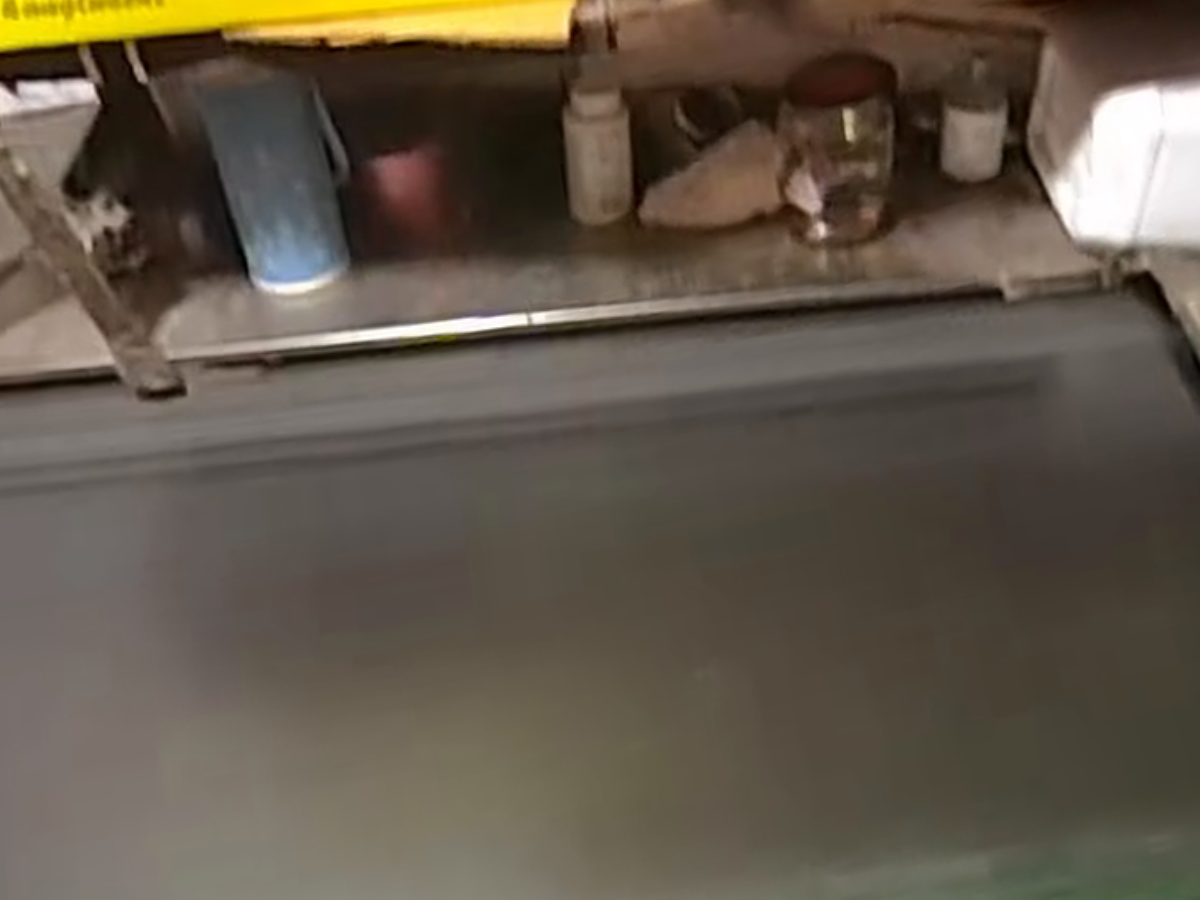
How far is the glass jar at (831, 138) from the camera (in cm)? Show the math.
Opposite edges: (837, 53), (837, 247)
Physical size ~ 14.0 cm
Size in pixels = 247 - 53 = 194 px
Focal length ~ 1400 px
Distance = focal length * physical size / size in pixels = 1400 * 14.0 / 194 = 101.0 cm
